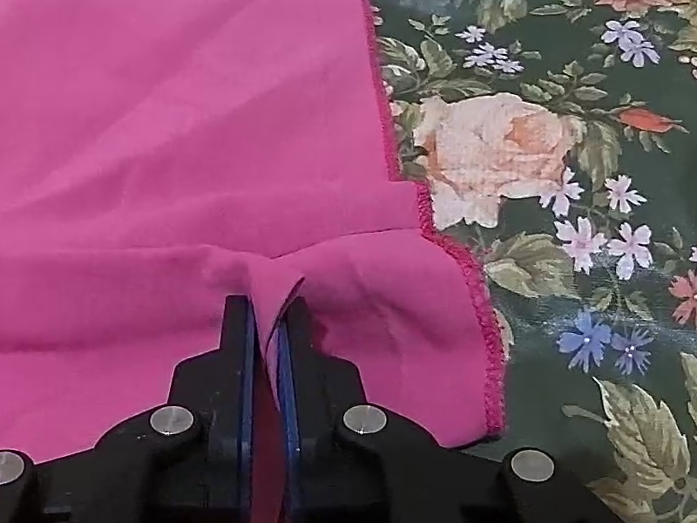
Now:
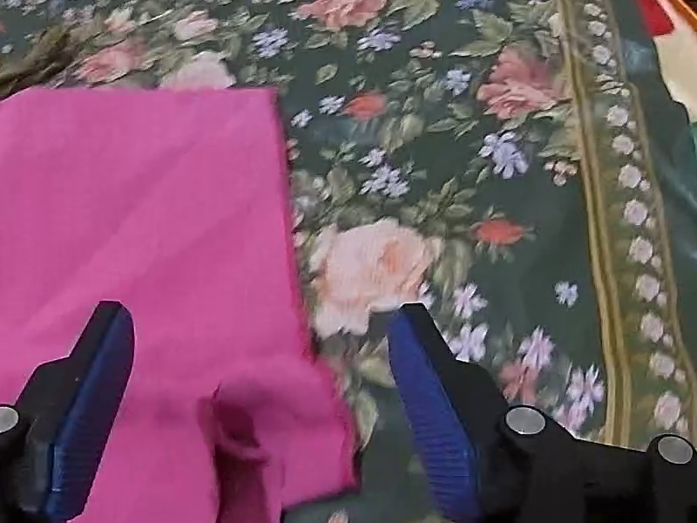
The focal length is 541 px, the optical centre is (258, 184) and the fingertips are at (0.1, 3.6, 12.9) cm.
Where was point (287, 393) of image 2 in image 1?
[406, 283]
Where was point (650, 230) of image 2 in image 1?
out of view
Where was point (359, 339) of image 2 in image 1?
[488, 232]
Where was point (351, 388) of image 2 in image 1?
[487, 293]
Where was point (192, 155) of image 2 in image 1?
[256, 7]
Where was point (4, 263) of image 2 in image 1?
[3, 121]
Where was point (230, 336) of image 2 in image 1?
[312, 204]
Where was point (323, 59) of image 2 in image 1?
out of view
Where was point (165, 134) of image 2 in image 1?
out of view
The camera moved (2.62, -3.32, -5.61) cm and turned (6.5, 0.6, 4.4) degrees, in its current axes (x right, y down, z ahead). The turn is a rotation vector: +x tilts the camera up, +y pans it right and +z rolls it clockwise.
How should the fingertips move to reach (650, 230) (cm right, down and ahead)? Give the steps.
In image 1: out of view, so can't triangulate
Depth: about 17.9 cm
Right of the camera: about 16.1 cm
Down from the camera: about 1.9 cm
Offset = (right, down, depth) - fingertips = (16.1, 1.9, 17.9) - (0.1, 3.6, 12.9) = (16.0, -1.7, 5.0) cm
Between the fingers? no
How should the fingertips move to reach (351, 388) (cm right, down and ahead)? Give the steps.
In image 1: (487, 293)
Lens distortion: noticeable, but triangulation still works here
With the camera's turn undone = (487, 293) rotated by (-6.5, -0.6, -4.4) degrees = (497, 340)
Shift in x = 497 - 351 = 146 px
Pixels from centre = 497 - 258 = 239 px
Depth = (focal length * move right - pixels from centre * move ahead) / shift = (541 * 2.62 - 239 * (-5.61)) / 146 = (1417.42 - (-1340.79)) / 146 = 2758.21 / 146 = 18.9 cm
Right of the camera: about 3.4 cm
Down from the camera: about 7.6 cm
Offset = (right, down, depth) - fingertips = (3.4, 7.6, 18.9) - (0.1, 3.6, 12.9) = (3.3, 4.0, 6.0) cm
Between the fingers? no
